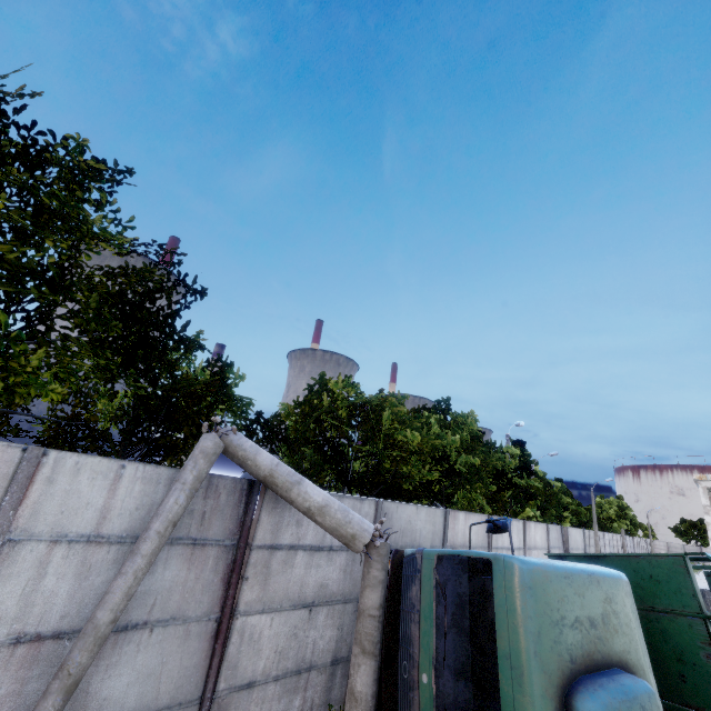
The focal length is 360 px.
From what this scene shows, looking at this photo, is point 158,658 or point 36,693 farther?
point 158,658

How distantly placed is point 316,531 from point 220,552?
5.53 feet

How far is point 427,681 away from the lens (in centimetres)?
444

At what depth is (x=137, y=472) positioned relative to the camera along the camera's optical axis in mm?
4715

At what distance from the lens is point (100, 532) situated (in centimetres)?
434

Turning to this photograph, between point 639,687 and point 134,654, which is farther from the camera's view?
point 134,654

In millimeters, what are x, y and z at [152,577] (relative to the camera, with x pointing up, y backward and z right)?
(-2903, -4656, -2656)

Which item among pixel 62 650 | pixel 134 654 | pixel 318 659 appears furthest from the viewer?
pixel 318 659

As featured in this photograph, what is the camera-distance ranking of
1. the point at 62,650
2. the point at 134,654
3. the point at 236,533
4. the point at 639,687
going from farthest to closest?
the point at 236,533, the point at 134,654, the point at 62,650, the point at 639,687

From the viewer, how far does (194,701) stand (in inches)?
188

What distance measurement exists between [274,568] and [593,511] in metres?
54.1

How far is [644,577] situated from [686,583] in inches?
20.2

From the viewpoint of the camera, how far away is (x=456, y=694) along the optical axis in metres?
4.29

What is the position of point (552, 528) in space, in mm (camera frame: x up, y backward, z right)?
(-7798, -16047, 8901)

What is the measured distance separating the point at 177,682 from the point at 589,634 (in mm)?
5141

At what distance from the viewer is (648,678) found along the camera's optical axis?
3.98m

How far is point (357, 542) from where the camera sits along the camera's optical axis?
555 centimetres

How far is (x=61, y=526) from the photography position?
161 inches

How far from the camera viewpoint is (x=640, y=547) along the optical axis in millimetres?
73500

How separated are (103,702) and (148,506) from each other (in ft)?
6.94

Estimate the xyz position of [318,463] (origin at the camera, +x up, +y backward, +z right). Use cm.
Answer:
(-432, -1418, -148)

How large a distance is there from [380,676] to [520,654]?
2671 millimetres
